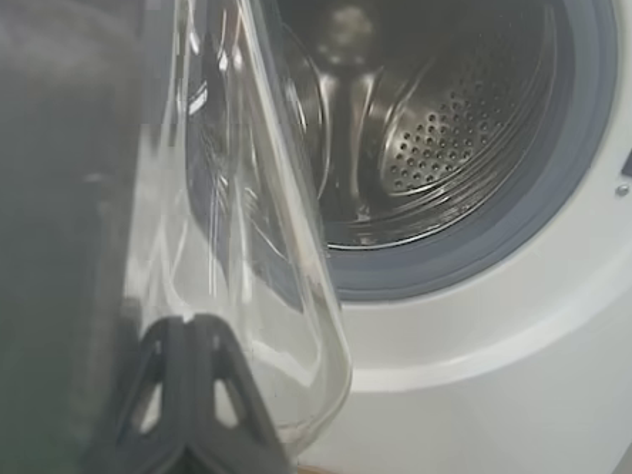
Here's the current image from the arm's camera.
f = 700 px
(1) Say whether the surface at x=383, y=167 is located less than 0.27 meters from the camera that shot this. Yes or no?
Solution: No
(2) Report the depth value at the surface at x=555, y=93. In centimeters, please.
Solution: 51.1 centimeters
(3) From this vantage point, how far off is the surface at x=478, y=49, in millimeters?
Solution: 517 millimeters
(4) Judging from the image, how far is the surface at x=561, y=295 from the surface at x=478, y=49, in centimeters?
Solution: 20.0 centimeters
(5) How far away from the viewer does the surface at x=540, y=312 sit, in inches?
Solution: 22.9 inches
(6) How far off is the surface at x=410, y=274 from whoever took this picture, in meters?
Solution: 0.572 meters
